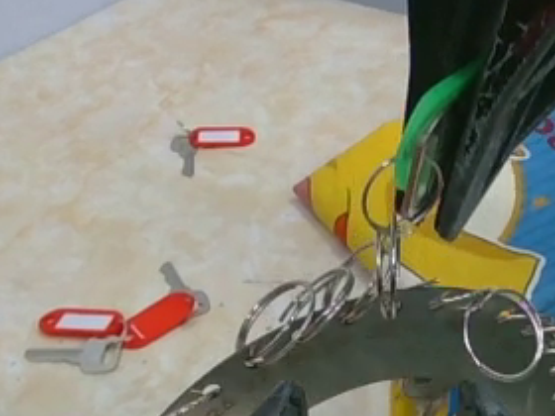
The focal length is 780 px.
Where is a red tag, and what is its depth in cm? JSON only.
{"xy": [159, 319], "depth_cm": 43.5}
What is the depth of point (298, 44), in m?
0.689
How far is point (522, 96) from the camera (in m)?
0.167
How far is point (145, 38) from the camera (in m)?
0.700
